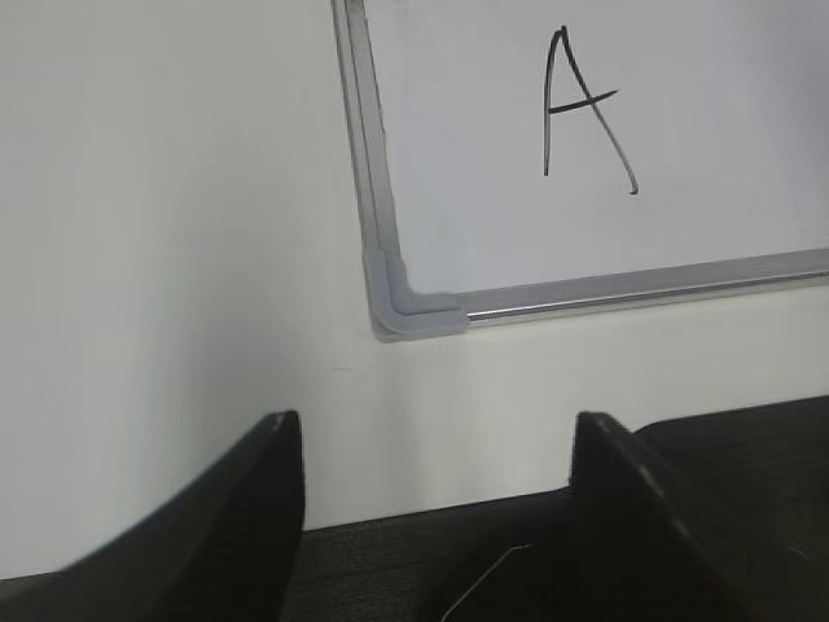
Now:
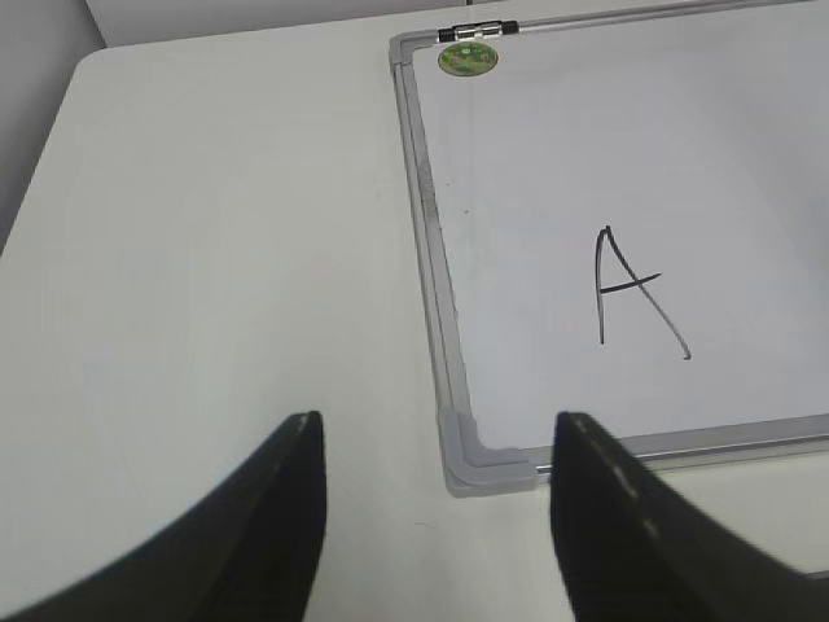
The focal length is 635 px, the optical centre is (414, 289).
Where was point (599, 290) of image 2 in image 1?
[547, 110]
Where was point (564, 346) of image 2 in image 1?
[504, 177]
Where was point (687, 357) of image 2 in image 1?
[633, 191]
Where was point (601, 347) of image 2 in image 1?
[544, 179]
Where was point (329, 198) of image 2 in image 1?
out of view
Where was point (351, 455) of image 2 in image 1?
[267, 299]
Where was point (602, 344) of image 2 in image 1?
[546, 175]
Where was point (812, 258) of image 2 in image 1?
[779, 77]
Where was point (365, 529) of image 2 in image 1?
[286, 378]
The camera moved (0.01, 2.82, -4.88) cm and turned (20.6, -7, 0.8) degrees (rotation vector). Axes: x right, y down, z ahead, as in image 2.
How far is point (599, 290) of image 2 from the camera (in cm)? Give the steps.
Match in image 1: (547, 110)
Lens distortion: small
Without the rotation = (547, 110) rotated by (-20.6, 7, -0.8) degrees = (624, 339)
Parallax in y = 339 − 290 = 49 px
Pixels from centre = 339 − 289 = 50 px
Depth = (focal length × move down − pixels from centre × move ahead) ÷ parallax = (635 × 2.82 − 50 × (-4.88)) ÷ 49 = (1790.7 − (-244)) ÷ 49 = 2034.7 ÷ 49 = 41.5 cm
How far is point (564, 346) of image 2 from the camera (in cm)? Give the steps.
Match in image 1: (504, 177)
Lens distortion: small
Without the rotation = (504, 177) rotated by (-20.6, 7, -0.8) degrees = (586, 406)
Parallax in y = 406 − 346 = 60 px
Pixels from centre = 406 − 289 = 117 px
Depth = (focal length × move down − pixels from centre × move ahead) ÷ parallax = (635 × 2.82 − 117 × (-4.88)) ÷ 60 = (1790.7 − (-570.96)) ÷ 60 = 2361.66 ÷ 60 = 39.4 cm
